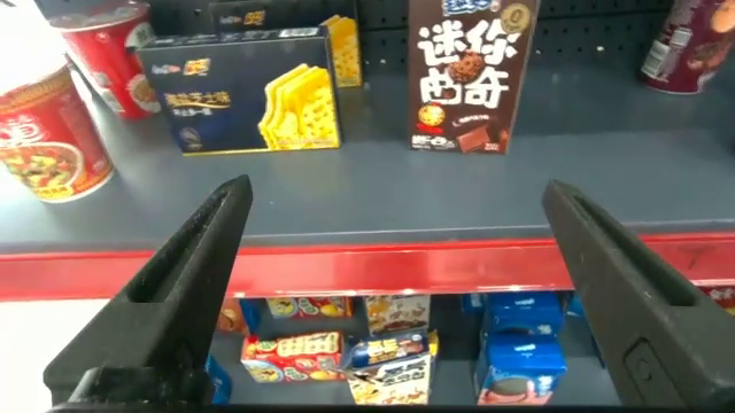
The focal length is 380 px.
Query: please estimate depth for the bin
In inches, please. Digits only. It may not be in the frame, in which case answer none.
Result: none
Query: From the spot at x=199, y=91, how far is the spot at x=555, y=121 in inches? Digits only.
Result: 13.2
